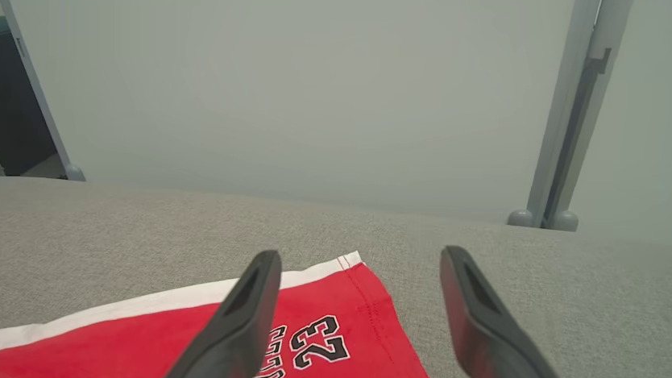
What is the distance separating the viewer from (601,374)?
0.225 meters

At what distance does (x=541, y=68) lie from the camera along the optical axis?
1.898 feet

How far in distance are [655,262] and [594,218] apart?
35.2 cm

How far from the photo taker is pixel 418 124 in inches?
26.09

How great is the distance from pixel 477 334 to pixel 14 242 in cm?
44.9

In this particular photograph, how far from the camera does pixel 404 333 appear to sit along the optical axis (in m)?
0.235

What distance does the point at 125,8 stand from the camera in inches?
28.10

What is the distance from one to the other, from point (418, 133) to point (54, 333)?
55.8 cm

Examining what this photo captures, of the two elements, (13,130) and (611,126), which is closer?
(611,126)

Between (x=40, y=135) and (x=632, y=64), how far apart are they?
1952 mm

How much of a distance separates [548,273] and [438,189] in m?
0.390

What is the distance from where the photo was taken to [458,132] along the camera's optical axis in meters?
0.649

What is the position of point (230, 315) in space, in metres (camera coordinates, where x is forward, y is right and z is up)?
(0.082, -0.022, -0.027)

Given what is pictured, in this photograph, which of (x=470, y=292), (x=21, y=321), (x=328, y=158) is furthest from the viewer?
(x=328, y=158)

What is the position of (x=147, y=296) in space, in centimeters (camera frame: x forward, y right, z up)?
(27.8, -13.2, -7.5)

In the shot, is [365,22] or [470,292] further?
[365,22]

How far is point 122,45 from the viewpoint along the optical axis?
74.7 cm

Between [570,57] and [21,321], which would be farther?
[570,57]

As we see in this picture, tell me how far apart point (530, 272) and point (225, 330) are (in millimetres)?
308

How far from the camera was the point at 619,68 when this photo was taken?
21.77 inches

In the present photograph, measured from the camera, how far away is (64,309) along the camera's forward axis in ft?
0.945

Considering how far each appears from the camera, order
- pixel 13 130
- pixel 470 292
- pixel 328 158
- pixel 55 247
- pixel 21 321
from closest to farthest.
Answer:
pixel 470 292, pixel 21 321, pixel 55 247, pixel 328 158, pixel 13 130

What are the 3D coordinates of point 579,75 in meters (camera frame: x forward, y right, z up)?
(0.573, 0.354, 0.165)
